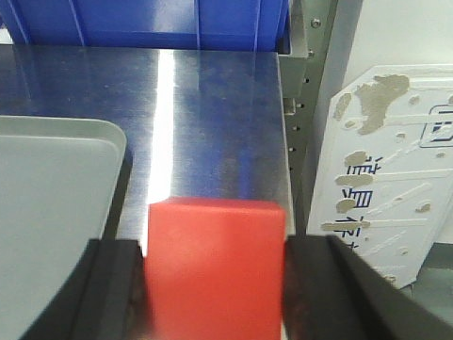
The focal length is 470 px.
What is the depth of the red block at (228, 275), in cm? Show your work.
True span ≈ 3.2 cm
Edge pixels: (145, 272), (281, 277)
Span in the image = √((281 - 145)² + (277 - 272)²) = 136 px
Depth = focal length × true span / span in the image = 470 × 3.2 / 136 = 11.1 cm
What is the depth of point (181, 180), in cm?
39.3
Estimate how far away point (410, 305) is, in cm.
8.3
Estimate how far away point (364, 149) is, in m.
0.898
